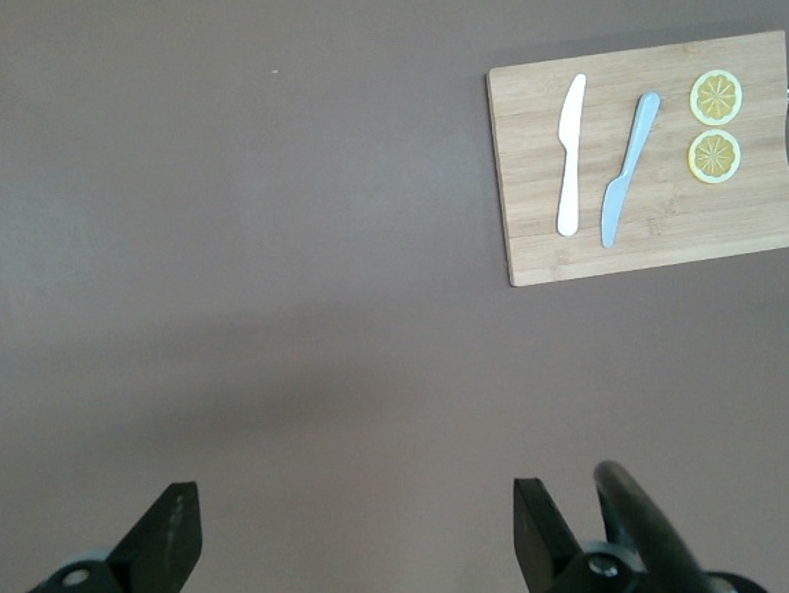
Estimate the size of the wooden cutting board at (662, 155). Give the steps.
Actual size ≈ 32.2 cm
Opposite edges: (500, 177), (783, 140)
Apparent size = sqrt((783 - 500)^2 + (177 - 140)^2) = 285 px
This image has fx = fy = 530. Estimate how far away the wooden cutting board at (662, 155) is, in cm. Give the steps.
Depth = focal length * actual size / apparent size = 530 * 32.2 / 285 = 59.9 cm
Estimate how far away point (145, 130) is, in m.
0.574
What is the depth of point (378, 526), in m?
0.628
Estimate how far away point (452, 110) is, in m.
0.581
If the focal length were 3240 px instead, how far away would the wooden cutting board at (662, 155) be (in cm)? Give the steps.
Depth = focal length * actual size / apparent size = 3240 * 32.2 / 285 = 366.1 cm
